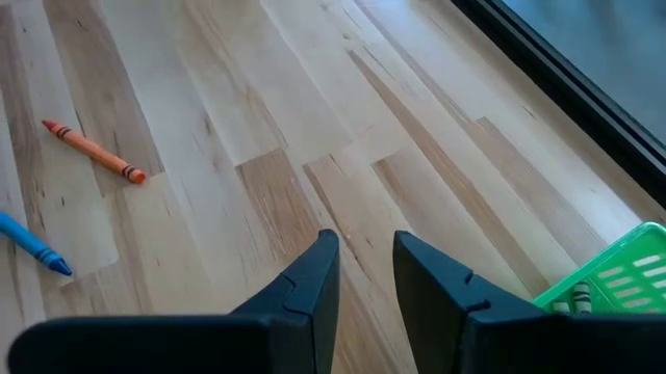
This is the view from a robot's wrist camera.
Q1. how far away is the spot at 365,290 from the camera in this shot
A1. Maybe 21 cm.

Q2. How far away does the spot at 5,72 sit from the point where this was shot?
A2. About 27 cm.

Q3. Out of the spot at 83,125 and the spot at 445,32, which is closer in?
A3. The spot at 83,125 is closest.

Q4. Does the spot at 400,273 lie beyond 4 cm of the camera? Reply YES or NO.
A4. YES

